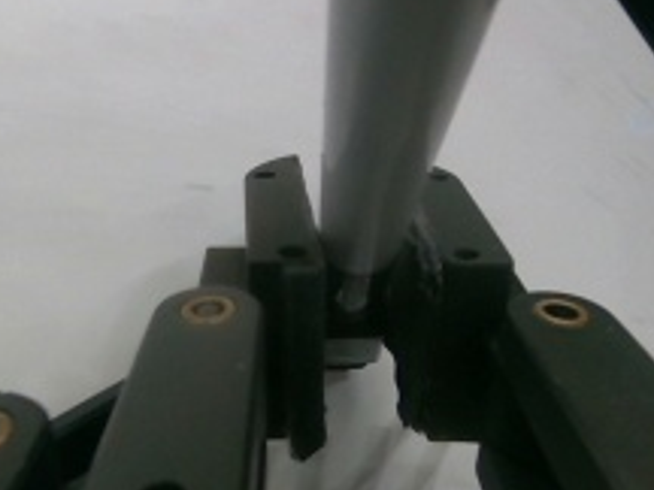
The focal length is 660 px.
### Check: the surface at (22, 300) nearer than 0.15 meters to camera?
yes

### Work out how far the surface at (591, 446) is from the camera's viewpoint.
0.059 meters

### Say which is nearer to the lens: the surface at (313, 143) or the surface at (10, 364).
the surface at (10, 364)

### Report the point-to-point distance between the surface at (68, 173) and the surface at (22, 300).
0.024 meters

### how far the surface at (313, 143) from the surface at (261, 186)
0.039 meters

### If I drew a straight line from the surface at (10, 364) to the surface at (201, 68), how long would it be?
0.070 meters

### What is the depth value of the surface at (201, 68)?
0.133 meters

